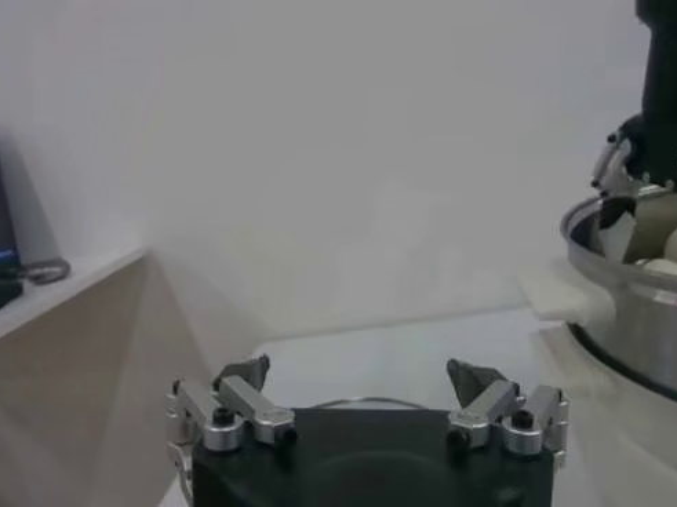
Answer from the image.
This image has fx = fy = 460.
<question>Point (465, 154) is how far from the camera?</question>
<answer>67.1 centimetres</answer>
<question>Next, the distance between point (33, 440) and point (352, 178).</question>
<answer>91.8 centimetres</answer>
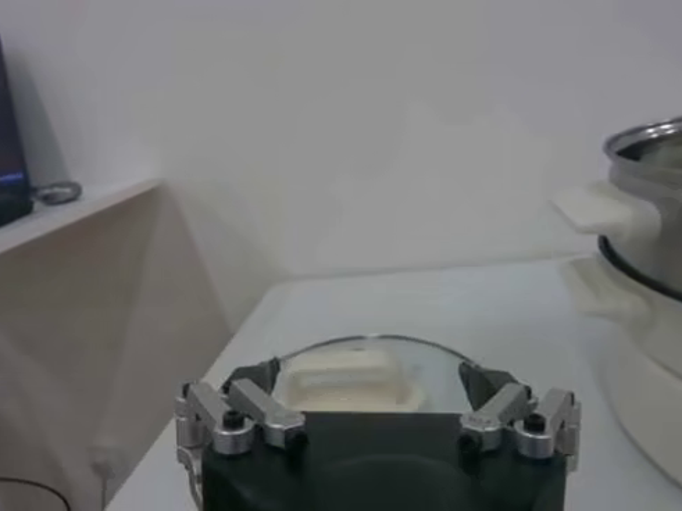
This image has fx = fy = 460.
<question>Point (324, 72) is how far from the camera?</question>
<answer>68.1 centimetres</answer>
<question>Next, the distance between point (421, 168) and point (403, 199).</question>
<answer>5.4 centimetres</answer>
